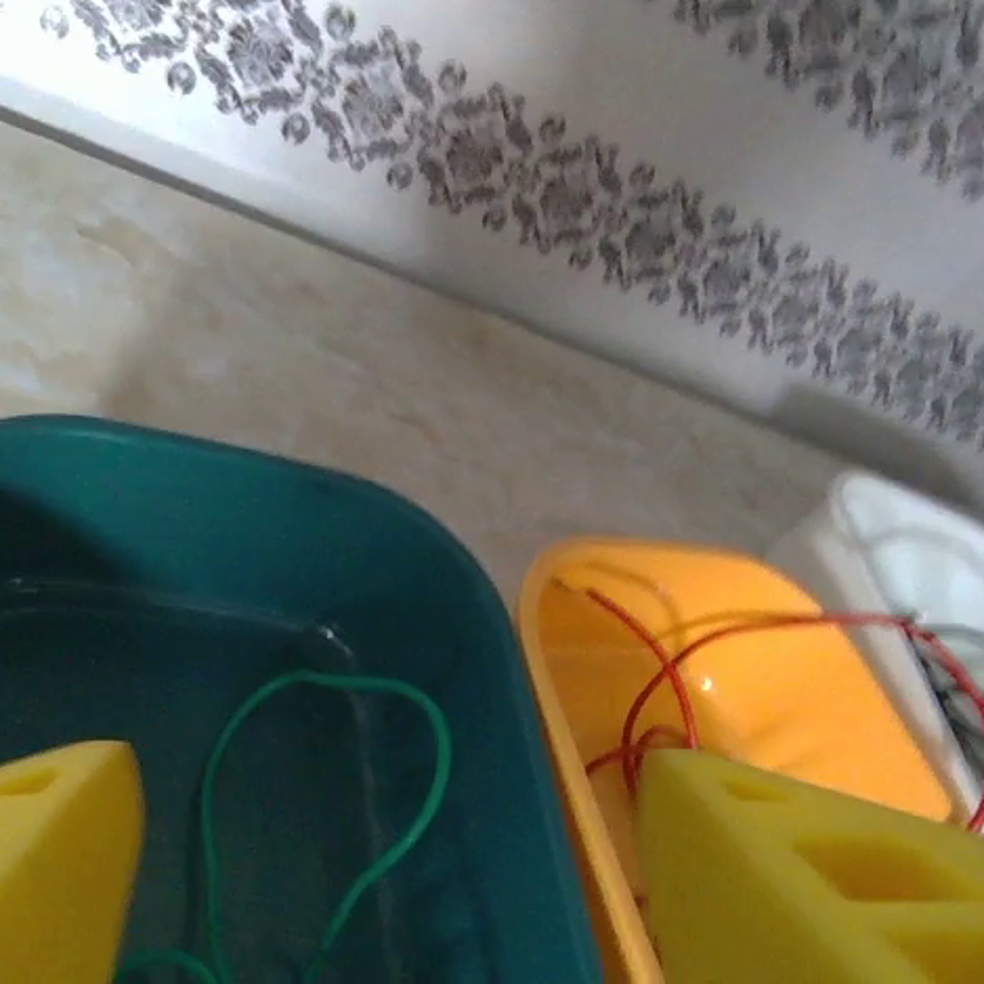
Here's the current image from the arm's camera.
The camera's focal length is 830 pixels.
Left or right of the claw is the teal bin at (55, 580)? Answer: left
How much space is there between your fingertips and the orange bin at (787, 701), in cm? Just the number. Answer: 28.0
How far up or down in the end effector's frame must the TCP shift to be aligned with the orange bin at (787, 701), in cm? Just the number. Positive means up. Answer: -14.3
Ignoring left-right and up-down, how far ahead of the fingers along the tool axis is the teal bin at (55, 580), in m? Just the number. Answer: 0.132
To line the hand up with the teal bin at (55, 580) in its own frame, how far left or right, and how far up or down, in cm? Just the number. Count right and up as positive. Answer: -9.6, -5.7
